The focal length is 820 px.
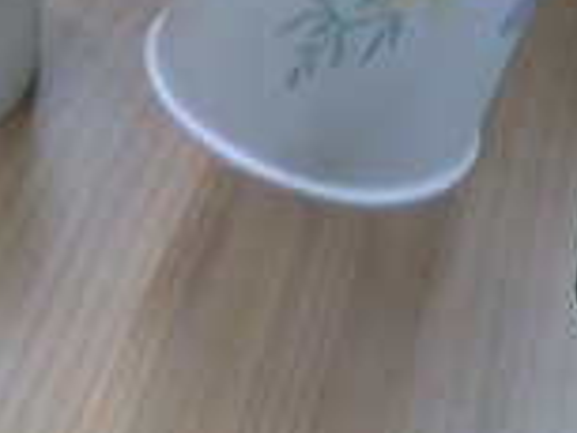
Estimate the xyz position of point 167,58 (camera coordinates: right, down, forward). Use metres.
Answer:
(-0.023, -0.030, 0.153)

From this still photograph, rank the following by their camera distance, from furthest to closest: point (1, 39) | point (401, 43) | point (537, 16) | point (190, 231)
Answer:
point (537, 16), point (190, 231), point (1, 39), point (401, 43)

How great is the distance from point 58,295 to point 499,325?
0.12 m

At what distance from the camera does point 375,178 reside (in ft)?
0.50

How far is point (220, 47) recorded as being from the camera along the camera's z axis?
144mm

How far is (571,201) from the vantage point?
26.0 cm

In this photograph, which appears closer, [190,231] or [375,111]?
[375,111]

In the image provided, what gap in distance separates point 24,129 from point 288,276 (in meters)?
0.08

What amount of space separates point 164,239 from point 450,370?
8.3cm

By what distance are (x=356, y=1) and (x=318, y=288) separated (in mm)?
107

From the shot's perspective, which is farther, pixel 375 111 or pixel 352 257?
pixel 352 257

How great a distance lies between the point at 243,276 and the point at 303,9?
100 millimetres

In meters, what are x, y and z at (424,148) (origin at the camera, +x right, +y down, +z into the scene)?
(0.024, -0.012, 0.152)

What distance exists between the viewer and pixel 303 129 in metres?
0.15

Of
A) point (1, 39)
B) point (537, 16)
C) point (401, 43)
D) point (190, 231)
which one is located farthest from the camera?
point (537, 16)

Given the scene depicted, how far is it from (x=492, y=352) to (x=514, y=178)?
2.26 inches

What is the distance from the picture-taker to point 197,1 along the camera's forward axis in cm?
14.5

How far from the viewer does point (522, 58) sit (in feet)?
0.93

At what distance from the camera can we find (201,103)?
0.15 m

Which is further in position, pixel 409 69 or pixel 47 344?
pixel 47 344

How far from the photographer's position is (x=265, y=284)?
0.22 metres

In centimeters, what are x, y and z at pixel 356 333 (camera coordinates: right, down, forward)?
(1.7, 3.0, 22.1)

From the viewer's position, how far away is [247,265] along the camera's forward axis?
0.22m
